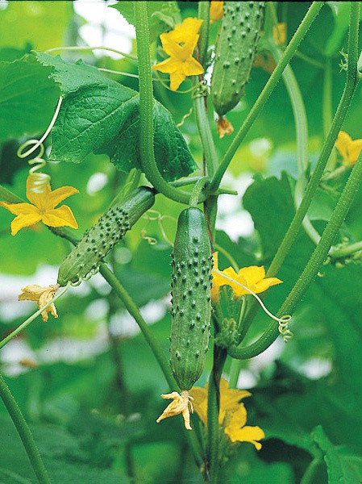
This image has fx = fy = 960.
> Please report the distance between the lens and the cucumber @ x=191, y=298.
520 mm, roughly.
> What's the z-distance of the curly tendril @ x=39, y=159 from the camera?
549 mm from the camera.
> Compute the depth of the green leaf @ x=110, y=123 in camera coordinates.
Roughly 566 mm from the viewpoint.
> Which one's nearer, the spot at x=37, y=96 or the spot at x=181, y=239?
The spot at x=181, y=239, it seems.
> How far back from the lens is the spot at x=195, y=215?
I'd say 536 mm.
